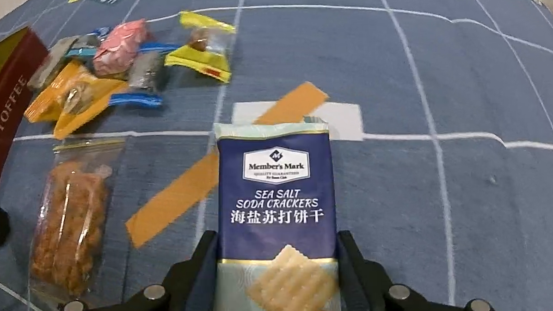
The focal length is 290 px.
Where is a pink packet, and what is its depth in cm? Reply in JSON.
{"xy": [115, 55], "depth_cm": 16.9}
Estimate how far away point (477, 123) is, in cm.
14.4
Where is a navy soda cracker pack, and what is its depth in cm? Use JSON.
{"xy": [277, 295], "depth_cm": 10.0}
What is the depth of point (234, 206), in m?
0.12
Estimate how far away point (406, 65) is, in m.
0.17
